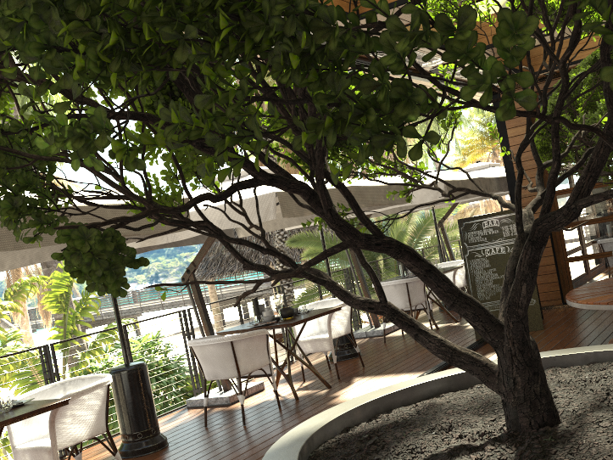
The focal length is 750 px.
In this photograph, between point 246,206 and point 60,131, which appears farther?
point 246,206

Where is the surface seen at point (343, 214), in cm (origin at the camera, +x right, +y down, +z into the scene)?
(14, -6, 290)

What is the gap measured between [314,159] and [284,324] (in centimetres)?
524

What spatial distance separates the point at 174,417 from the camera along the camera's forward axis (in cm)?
745

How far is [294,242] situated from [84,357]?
5.72 metres

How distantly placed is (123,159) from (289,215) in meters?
4.96

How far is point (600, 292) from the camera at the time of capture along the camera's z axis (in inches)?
256

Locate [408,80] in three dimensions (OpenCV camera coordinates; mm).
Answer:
(114, -168, 844)

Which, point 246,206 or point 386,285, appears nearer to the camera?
point 246,206

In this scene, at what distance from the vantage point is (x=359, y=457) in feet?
6.61

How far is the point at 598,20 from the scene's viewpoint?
2915mm

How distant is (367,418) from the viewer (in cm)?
252

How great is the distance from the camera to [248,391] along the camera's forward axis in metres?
7.75

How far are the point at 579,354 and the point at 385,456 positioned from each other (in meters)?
1.03

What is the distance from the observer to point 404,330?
2.11m

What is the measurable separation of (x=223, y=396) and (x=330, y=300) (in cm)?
164

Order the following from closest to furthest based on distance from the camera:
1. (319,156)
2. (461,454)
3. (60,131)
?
(60,131), (319,156), (461,454)

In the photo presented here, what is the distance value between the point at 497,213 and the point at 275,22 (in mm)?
8224

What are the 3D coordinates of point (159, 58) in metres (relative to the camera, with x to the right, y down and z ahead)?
(-0.17, -0.20, 0.88)

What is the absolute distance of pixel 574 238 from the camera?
970 centimetres

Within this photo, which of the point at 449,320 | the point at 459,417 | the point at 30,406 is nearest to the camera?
the point at 459,417

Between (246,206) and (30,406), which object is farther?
(246,206)

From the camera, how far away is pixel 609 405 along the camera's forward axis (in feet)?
6.36
